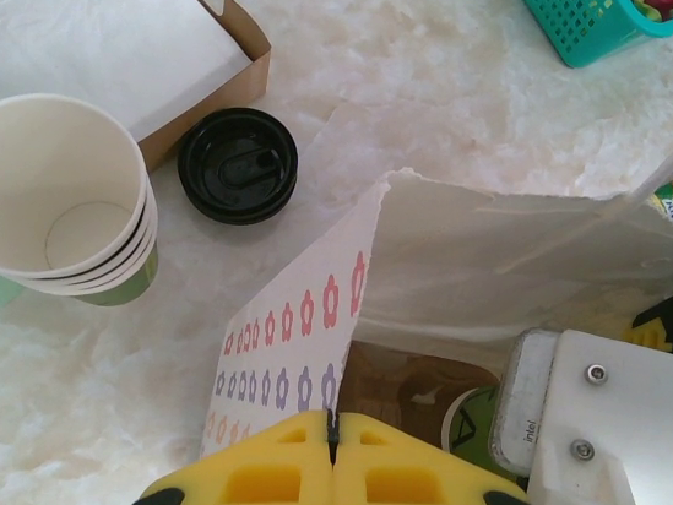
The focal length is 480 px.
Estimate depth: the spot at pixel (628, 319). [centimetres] About 21.0 centimetres from the camera.
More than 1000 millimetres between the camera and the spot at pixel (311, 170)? nope
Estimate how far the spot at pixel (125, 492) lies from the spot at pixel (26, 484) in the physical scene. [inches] roughly 2.5 inches
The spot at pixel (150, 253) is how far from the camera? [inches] Roughly 10.8 inches.
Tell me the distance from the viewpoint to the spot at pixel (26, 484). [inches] Its depth is about 12.1 inches.
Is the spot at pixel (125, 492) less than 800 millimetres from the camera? yep
